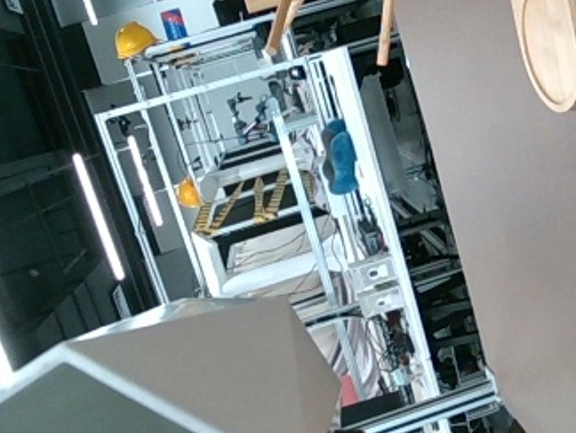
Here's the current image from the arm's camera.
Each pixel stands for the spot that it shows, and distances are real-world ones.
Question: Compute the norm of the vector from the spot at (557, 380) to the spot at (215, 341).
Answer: 38.5in

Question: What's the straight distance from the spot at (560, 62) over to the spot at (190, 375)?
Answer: 24.2in

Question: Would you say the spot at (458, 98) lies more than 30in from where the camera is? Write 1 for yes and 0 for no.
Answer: 1

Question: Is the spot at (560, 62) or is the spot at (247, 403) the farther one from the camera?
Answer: the spot at (560, 62)

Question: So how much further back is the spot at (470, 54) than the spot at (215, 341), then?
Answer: 31.9in

